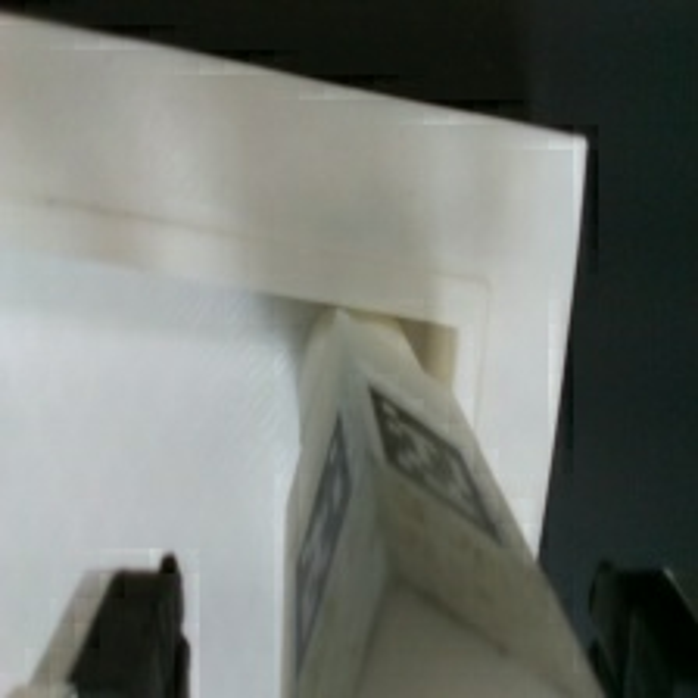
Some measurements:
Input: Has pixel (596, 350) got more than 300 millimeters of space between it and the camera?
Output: No
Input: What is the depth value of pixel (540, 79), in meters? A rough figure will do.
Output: Roughly 0.13 meters
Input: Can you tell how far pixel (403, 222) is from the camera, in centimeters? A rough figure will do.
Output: Roughly 11 centimeters
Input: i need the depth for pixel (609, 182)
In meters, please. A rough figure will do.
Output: Roughly 0.14 meters
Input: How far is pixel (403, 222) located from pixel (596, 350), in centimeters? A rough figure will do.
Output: Roughly 8 centimeters
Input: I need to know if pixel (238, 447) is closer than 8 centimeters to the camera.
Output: No
